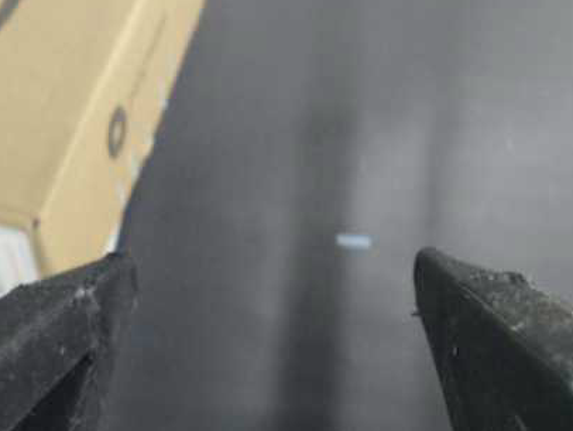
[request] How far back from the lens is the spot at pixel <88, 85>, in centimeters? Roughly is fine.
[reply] approx. 36 centimeters
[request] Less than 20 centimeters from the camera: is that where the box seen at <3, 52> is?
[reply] no
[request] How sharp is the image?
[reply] Rather blurry and soft
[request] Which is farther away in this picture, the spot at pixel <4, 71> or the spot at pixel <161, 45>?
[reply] the spot at pixel <161, 45>
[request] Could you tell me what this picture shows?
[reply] Two dark, worn gripper fingers reach over a dark grey surface with a small pale strip on it, and part of a cardboard box is visible at the upper left.
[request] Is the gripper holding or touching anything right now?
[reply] No, it looks empty
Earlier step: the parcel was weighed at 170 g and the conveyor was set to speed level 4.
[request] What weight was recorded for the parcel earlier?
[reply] 170 g
